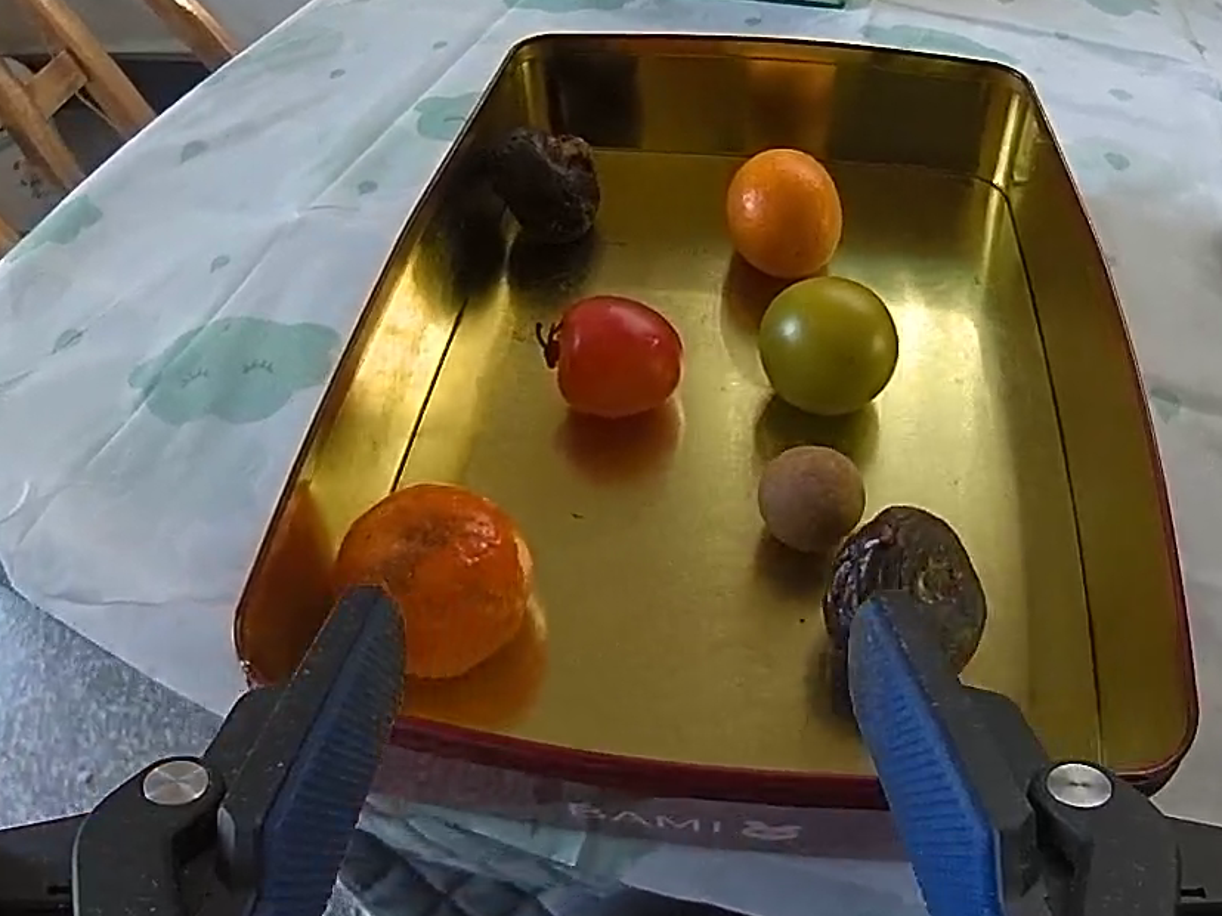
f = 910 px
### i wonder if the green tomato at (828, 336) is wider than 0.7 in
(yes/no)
yes

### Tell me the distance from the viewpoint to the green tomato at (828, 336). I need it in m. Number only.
0.22

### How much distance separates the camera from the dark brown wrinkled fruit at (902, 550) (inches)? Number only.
7

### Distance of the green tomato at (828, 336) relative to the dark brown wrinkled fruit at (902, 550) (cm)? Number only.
6

